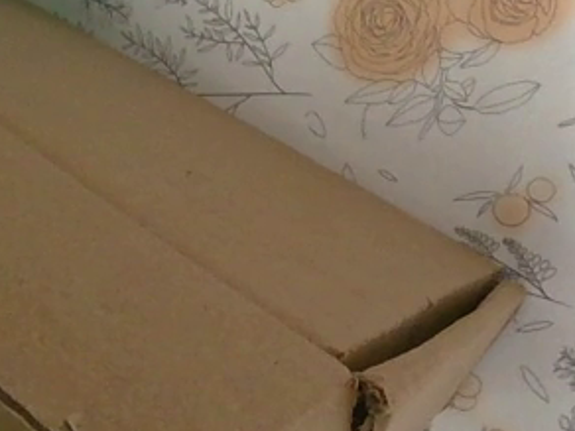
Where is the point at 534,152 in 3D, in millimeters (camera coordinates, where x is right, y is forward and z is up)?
(79, 253, 20)

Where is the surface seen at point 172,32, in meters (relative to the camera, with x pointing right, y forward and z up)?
(-0.046, 0.306, 0.072)

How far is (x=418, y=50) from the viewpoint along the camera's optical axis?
268 millimetres

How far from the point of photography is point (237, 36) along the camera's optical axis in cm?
29.5

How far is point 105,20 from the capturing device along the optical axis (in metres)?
0.319

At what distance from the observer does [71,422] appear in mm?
89

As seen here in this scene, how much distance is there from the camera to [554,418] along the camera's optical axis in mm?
250

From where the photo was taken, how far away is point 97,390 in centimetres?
9.5

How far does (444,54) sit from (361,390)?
169mm

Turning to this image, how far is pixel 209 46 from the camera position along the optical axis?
300 mm

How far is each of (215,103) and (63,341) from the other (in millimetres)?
205

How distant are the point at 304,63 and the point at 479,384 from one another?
12.9 cm

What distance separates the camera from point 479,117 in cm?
26.0

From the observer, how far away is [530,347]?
0.829ft

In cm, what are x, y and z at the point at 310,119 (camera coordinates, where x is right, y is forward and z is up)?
(0.8, 28.4, 3.5)
